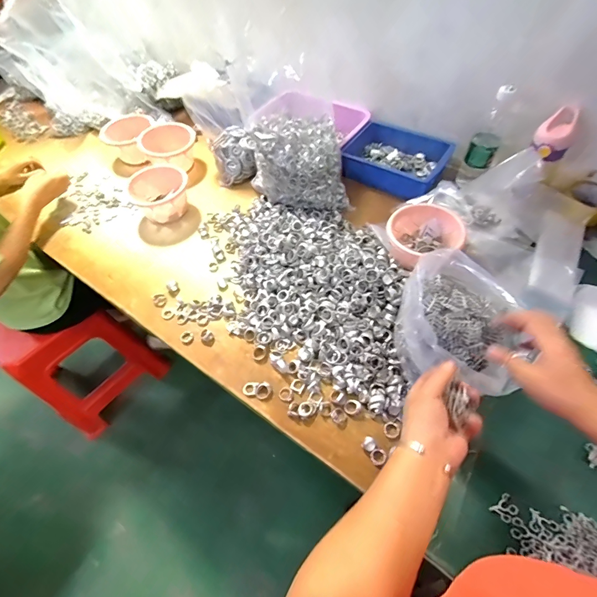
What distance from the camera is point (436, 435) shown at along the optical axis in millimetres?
353

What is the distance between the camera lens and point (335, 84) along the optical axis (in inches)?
41.66

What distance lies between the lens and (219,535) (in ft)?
3.604

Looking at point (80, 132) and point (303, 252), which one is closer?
point (303, 252)

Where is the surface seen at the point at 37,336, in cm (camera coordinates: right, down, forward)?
(-75.9, 11.2, 100.8)

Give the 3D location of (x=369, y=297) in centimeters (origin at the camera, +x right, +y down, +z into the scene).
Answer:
(13.5, -0.2, 66.1)

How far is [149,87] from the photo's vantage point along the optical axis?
107.0cm

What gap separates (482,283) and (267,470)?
98.9 centimetres

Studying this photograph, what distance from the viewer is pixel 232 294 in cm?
72.9

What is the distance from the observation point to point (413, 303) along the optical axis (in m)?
0.528

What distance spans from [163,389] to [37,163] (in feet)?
2.721

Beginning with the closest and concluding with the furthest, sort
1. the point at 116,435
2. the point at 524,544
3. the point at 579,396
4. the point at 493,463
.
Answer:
the point at 579,396 → the point at 524,544 → the point at 493,463 → the point at 116,435

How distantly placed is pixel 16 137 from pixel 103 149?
13.86 inches

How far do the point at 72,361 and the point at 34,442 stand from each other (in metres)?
0.326

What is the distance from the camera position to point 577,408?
34.9cm

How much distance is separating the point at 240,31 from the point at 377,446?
3.905ft

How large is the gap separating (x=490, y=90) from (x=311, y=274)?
491 millimetres

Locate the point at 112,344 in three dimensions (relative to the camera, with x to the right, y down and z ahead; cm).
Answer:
(-62.3, 15.5, 115.7)

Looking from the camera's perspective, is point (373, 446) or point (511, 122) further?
point (511, 122)

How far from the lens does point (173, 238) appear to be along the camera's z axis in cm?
82.9

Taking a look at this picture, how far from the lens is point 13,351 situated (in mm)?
972

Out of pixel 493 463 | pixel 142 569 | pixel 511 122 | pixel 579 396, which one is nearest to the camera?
pixel 579 396
